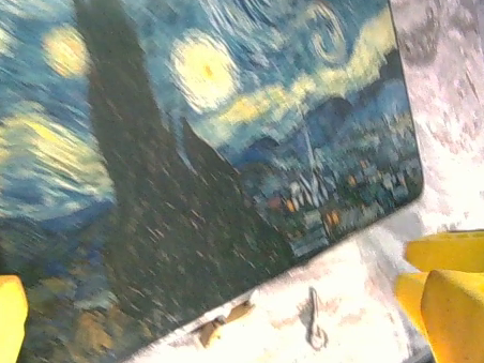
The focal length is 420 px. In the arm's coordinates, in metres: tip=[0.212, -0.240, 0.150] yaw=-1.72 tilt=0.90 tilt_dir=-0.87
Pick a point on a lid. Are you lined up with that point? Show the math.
Lid: at (179, 86)
Going straight down, the gripper lands at: (116, 272)
Error right in the picture ≈ 0.021 m
Error up in the picture ≈ 0.065 m
Picture right, in the arm's axes = (cos(yaw), sin(yaw)) = (cos(-1.72), sin(-1.72)) = (-0.149, -0.989)
Picture up, in the arm's axes = (-sin(yaw), cos(yaw)) = (0.989, -0.149)
Move = error right * picture right + error up * picture up = 0.021 * (-0.149, -0.989) + 0.065 * (0.989, -0.149) = (0.061, -0.030) m
New position = tip + move = (0.212, -0.240) + (0.061, -0.030) = (0.273, -0.270) m
Distance to move = sqrt(0.061^2 + (-0.030)^2) = 0.068 m
Lined up (within 0.02 m)? 0.068 >= 0.02, so no
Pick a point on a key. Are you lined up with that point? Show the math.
Key: at (314, 320)
Going straight down, the gripper lands at: (116, 272)
Error right in the picture ≈ 0.201 m
Error up in the picture ≈ -0.059 m
Picture right, in the arm's axes = (cos(yaw), sin(yaw)) = (cos(-1.72), sin(-1.72)) = (-0.149, -0.989)
Picture up, in the arm's axes = (-sin(yaw), cos(yaw)) = (0.989, -0.149)
Move = error right * picture right + error up * picture up = 0.201 * (-0.149, -0.989) + (-0.059) * (0.989, -0.149) = (-0.088, -0.190) m
New position = tip + move = (0.212, -0.240) + (-0.088, -0.190) = (0.124, -0.430) m
Distance to move = sqrt((-0.088)^2 + (-0.190)^2) = 0.209 m
Lined up (within 0.02 m)? 0.209 >= 0.02, so no
